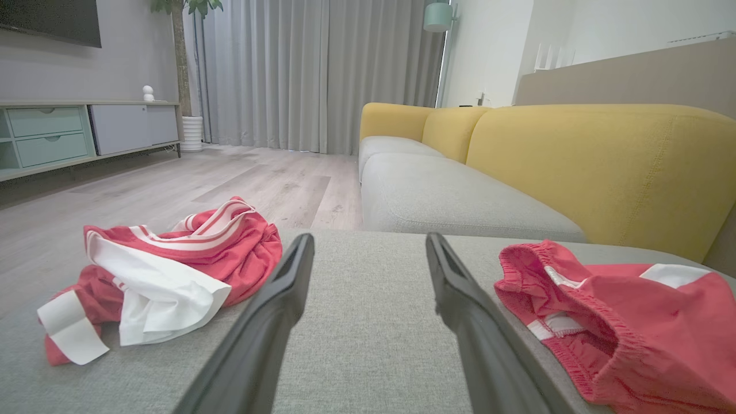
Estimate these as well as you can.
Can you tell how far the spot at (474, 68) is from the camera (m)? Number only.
2.455
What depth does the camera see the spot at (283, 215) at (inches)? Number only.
60.4
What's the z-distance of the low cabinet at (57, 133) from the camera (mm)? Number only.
1477
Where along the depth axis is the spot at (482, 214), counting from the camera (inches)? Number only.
29.0
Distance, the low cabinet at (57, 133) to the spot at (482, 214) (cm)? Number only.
222.0
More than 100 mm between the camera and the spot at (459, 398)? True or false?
True
